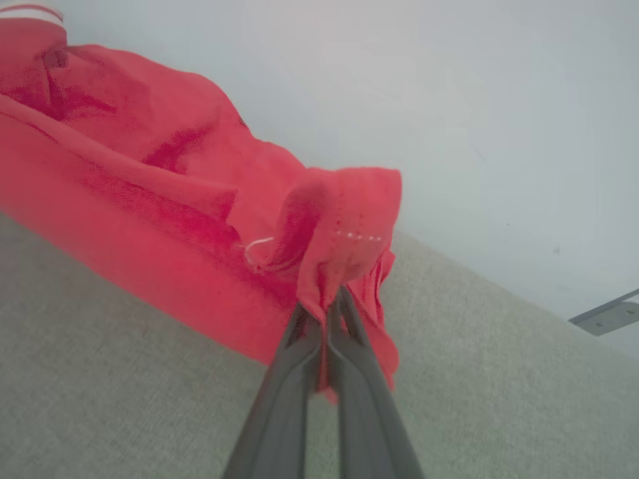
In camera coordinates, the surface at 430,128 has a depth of 34.5 centimeters.
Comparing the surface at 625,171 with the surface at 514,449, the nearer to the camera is the surface at 514,449.
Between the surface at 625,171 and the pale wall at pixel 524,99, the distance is 12.7 centimeters.
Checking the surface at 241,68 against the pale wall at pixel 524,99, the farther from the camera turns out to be the surface at 241,68.
